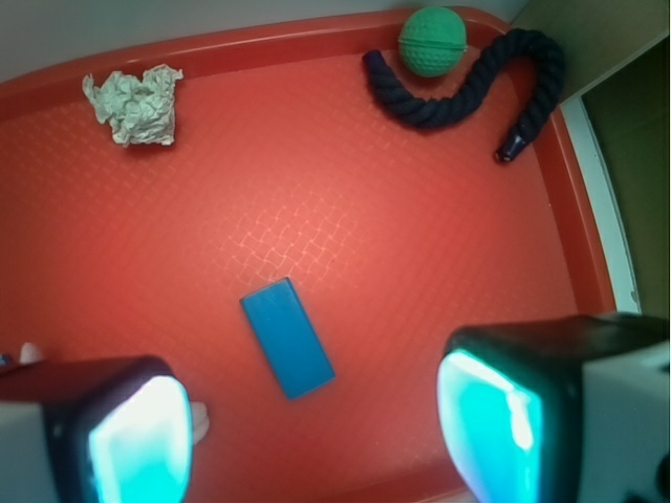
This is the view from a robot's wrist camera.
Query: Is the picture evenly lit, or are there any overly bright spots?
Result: Uneven, with bright cyan glare on the gripper fingers
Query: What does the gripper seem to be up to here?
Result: Probably picking up objects from a tray
Query: Estimate how far from the lens the red tray at x=316, y=157 is. Use centimeters.
Result: The depth of the red tray at x=316, y=157 is 22.0 cm.
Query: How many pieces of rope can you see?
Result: There is one piece of rope.
Query: Is the crumpled white wad at x=134, y=103 more distant from the camera than 30 cm?
Result: no
Query: Under 10 cm from the camera, the green ball at x=432, y=40?
Result: no
Query: How far are the green ball at x=432, y=40 and the red tray at x=316, y=157 from each other? Use centimeters.
Result: The segment joining the green ball at x=432, y=40 and the red tray at x=316, y=157 has a length of 9.9 cm.
